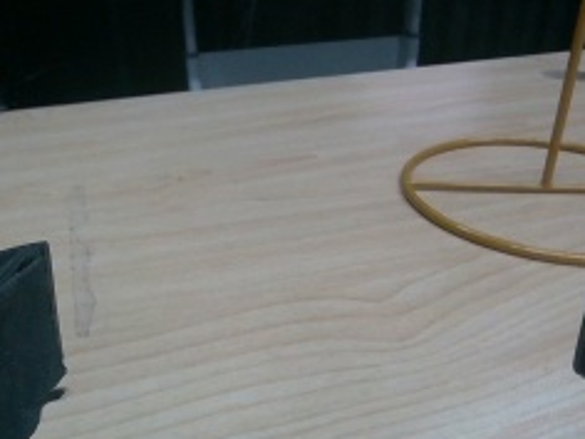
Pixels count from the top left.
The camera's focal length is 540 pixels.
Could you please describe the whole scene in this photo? A light wood-grain tabletop fills most of the view, with a yellowish-brown ring-shaped base and an upright rod standing on its right side. Dark gripper fingers show at the left and right edges. The background beyond the table is dark, with a pale greyish panel in it.
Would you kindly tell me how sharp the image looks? The image is somewhat soft and grainy.
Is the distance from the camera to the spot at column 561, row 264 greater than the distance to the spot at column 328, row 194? no
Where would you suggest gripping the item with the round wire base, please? By its upright rod.
